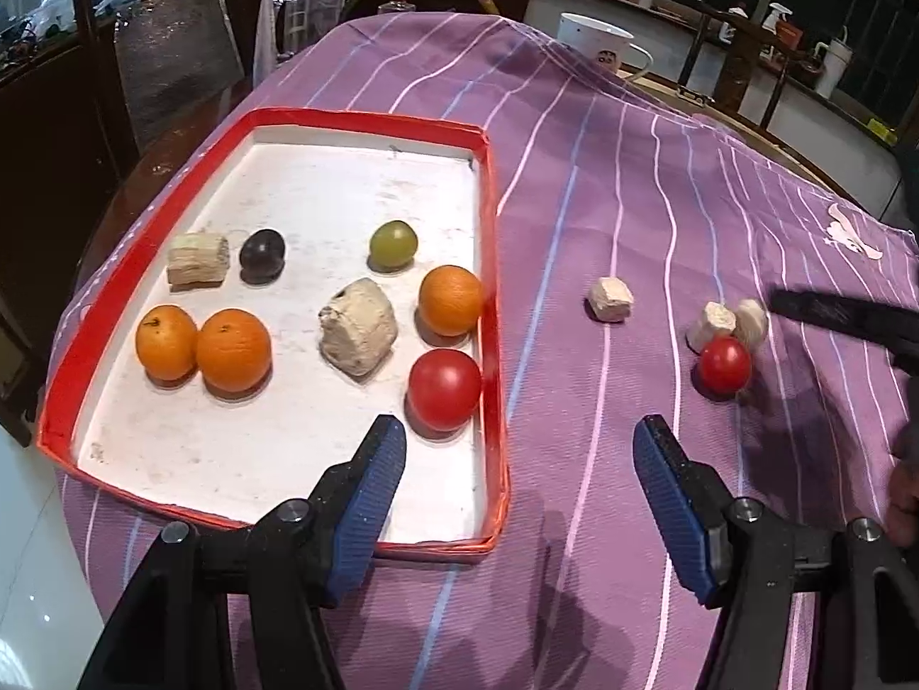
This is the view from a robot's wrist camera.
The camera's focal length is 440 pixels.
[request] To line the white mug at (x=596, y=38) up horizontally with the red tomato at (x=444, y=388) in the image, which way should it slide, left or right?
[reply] left
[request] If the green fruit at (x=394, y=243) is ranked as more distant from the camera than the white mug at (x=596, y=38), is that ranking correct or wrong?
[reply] wrong
